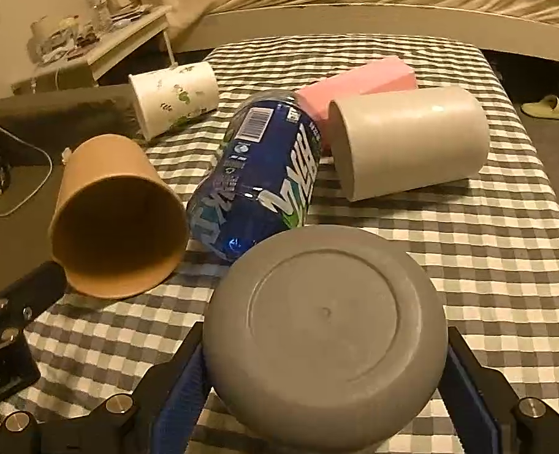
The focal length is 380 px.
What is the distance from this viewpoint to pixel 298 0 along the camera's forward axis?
1117 mm

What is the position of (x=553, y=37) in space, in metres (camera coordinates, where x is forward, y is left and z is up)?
(0.908, -0.899, 0.657)

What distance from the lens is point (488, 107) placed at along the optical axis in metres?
0.33

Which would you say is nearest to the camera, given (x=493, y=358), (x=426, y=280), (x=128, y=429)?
(x=128, y=429)

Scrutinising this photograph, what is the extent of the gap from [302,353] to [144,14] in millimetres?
1322

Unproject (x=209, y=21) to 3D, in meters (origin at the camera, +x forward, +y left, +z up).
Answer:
(1.222, 0.275, 0.743)

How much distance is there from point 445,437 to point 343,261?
0.377 feet

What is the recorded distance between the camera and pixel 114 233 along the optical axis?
270mm

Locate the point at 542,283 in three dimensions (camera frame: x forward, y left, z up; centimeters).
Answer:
(18.9, -15.9, -3.5)

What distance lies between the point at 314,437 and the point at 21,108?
3.246 ft

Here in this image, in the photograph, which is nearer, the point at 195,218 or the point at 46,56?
the point at 195,218

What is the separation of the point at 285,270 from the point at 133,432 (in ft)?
0.20

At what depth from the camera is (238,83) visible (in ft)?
1.38

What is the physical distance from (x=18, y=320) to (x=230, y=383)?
0.09m

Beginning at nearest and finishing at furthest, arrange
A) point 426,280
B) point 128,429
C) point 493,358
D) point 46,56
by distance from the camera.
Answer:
point 128,429 → point 426,280 → point 493,358 → point 46,56

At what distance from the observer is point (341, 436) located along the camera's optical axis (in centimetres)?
7.9

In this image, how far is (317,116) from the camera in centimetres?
25.5

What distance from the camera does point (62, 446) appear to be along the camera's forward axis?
6.7cm

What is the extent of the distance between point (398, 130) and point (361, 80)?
7.9cm

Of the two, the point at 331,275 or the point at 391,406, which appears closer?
the point at 391,406

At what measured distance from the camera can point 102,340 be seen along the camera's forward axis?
8.38 inches

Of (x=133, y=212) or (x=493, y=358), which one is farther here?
(x=133, y=212)

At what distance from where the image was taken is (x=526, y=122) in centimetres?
113.3
